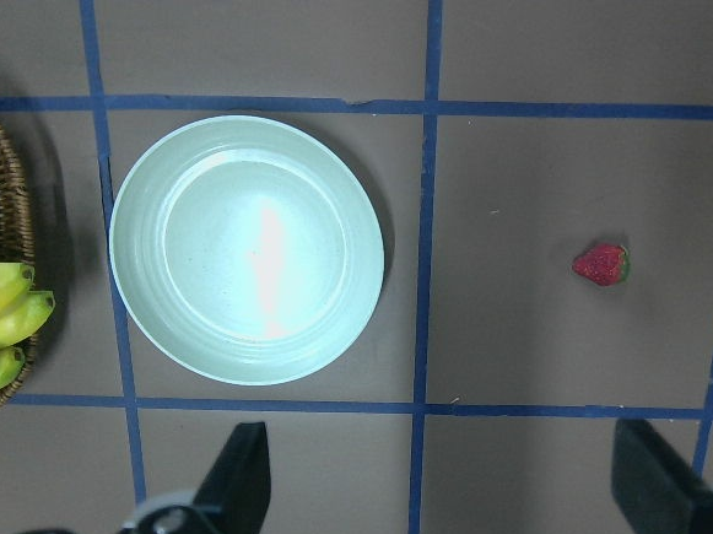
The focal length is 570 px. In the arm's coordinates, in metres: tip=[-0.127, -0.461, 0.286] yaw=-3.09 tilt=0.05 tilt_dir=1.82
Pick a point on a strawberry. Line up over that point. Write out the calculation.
Strawberry: at (603, 264)
Where the gripper would land: (418, 249)
Gap right in the picture: about 0.131 m
Gap up in the picture: about -0.009 m
Picture right, in the arm's axes = (cos(yaw), sin(yaw)) = (cos(-3.09), sin(-3.09)) = (-0.999, -0.052)
Picture up, in the arm's axes = (-sin(yaw), cos(yaw)) = (0.052, -0.999)
Move = gap right * picture right + gap up * picture up = 0.131 * (-0.999, -0.052) + (-0.009) * (0.052, -0.999) = (-0.131, 0.002) m
Target = tip + move = (-0.127, -0.461) + (-0.131, 0.002) = (-0.258, -0.459) m
Length of the move = sqrt((-0.131)^2 + 0.002^2) = 0.131 m
Lined up before the move (within 0.02 m)? 0.131 >= 0.02, so no
